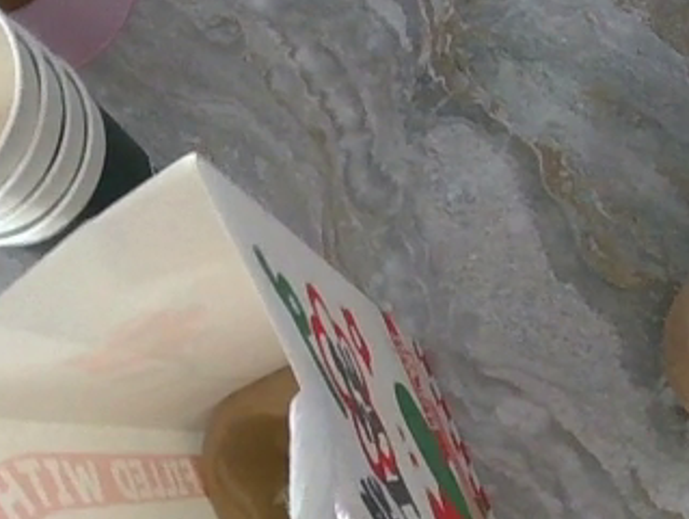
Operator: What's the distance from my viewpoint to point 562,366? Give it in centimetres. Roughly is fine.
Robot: 39
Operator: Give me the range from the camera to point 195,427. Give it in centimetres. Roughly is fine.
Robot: 30
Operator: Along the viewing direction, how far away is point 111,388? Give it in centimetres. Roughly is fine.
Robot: 24
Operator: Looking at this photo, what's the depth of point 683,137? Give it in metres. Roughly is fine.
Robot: 0.40
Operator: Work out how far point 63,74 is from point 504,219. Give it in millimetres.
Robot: 211
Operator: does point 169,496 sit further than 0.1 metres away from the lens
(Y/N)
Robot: Y
